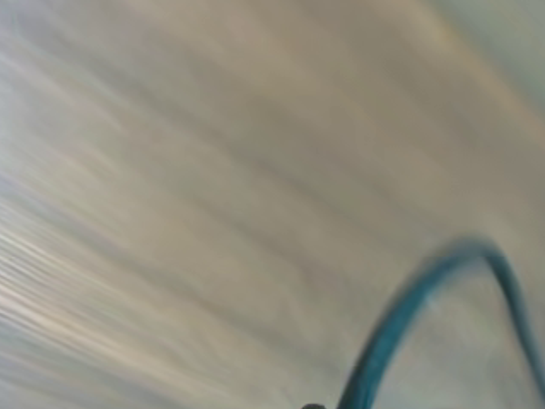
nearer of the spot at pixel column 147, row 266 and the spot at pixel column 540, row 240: spot at pixel column 147, row 266
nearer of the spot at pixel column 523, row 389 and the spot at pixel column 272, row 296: spot at pixel column 272, row 296
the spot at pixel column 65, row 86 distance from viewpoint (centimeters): 32.1
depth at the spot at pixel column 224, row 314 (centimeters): 32.5
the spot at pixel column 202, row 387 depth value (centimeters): 30.6
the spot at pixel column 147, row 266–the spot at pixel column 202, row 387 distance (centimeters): 7.3
